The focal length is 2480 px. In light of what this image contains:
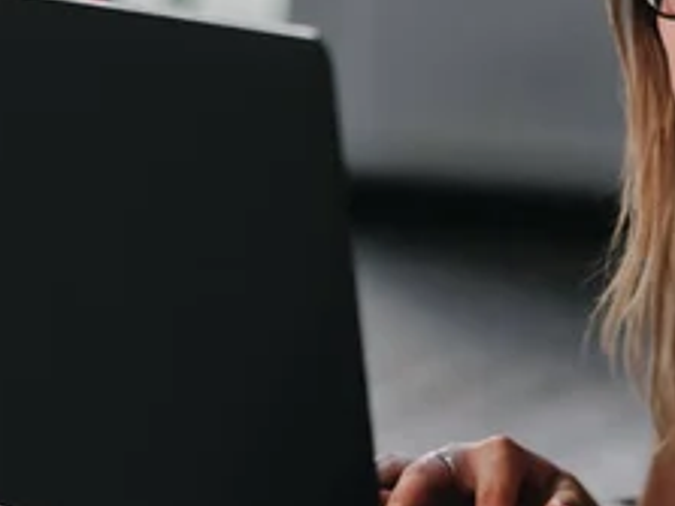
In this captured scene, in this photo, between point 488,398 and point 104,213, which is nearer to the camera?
point 104,213

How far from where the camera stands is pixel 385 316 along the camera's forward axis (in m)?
4.31

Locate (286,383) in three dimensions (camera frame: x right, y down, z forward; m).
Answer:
(-0.02, 0.05, 1.04)

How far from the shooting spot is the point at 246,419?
3.50 ft

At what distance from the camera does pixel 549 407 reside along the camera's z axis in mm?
3735

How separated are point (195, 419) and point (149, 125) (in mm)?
137

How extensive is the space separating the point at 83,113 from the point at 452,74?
4.08 metres

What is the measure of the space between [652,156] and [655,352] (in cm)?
15

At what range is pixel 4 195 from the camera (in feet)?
3.88

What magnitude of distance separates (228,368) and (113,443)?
121mm

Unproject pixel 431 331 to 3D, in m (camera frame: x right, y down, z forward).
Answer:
(0.16, 0.13, 4.20)

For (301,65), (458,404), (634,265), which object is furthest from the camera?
(458,404)

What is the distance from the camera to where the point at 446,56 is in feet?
16.8

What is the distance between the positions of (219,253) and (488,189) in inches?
162

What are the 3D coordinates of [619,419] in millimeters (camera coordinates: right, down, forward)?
(415, 245, 3677)

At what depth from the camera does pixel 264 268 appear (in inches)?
40.0

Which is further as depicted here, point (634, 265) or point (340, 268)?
point (634, 265)

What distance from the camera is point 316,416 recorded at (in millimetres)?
1038

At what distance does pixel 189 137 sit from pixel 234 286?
6 cm

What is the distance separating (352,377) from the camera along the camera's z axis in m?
1.01

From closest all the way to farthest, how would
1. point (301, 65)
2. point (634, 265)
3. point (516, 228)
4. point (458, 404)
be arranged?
1. point (301, 65)
2. point (634, 265)
3. point (458, 404)
4. point (516, 228)

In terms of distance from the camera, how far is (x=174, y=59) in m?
1.02
